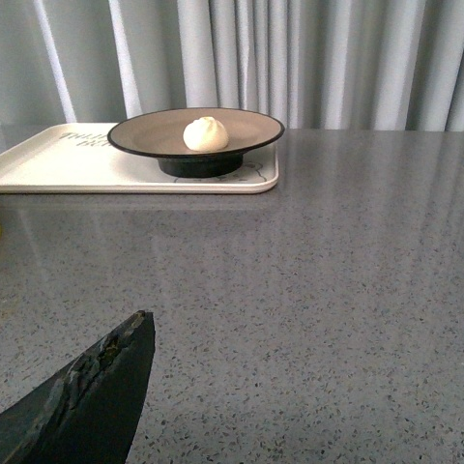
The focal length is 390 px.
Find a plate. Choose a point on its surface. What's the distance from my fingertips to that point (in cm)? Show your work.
Where the fingertips would meet: pixel (301, 323), depth ≈ 10.0 cm
Plate: pixel (153, 134), depth ≈ 54.3 cm
Forward = object depth - fingertip depth = 54.3 - 10.0 = 44.3 cm
Right of the fingertips ≈ -17.4 cm
Down from the fingertips ≈ -16.7 cm
Total distance = sqrt(forward^2 + right^2 + down^2) = sqrt(44.3^2 + (-17.4)^2 + (-16.7)^2) = 50.4 cm
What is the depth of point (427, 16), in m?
0.632
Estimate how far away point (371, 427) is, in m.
0.198
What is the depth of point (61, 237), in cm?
36.1
